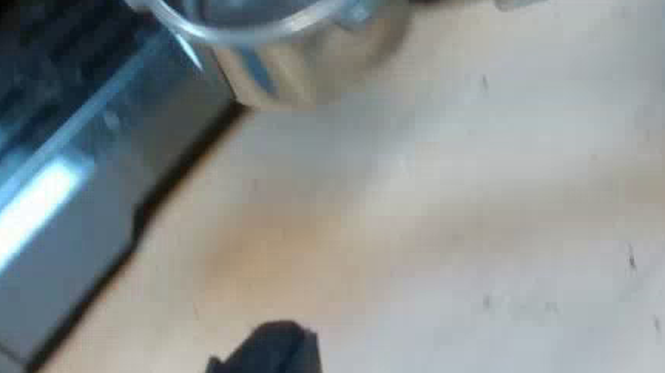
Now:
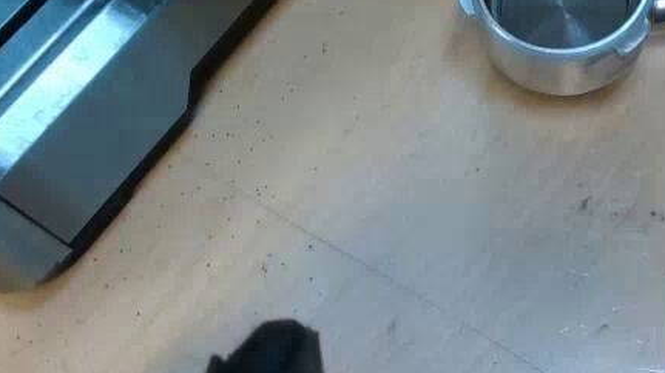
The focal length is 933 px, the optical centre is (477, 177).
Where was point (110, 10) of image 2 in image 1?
[64, 156]
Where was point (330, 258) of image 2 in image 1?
hidden
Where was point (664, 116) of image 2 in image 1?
[550, 221]
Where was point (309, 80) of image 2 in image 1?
[241, 210]
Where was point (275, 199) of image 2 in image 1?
[211, 315]
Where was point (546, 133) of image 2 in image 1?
[450, 242]
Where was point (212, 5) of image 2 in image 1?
[153, 149]
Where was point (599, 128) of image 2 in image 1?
[495, 235]
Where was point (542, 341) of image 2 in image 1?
out of view
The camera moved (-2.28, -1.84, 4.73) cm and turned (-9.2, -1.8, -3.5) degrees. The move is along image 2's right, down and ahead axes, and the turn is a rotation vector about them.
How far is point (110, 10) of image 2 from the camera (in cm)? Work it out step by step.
Match in image 1: (64, 156)
Lens distortion: small
Corrected for the turn = (64, 156) rotated by (9.2, 1.8, 3.5) degrees = (98, -19)
Disparity in y = -19 − 10 = -29 px
Pixels from centre = -19 − 177 = -196 px
Depth = (focal length × move down − pixels from centre × move ahead) ÷ disparity = (933 × (-1.84) − (-196) × 4.73) ÷ (-29) = (-1716.72 − (-927.08)) ÷ (-29) = -789.64 ÷ (-29) = 27.2 cm
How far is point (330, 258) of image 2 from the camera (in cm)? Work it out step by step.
Match in image 1: hidden, so can't triangulate
Depth by eye ≈ 30.3 cm
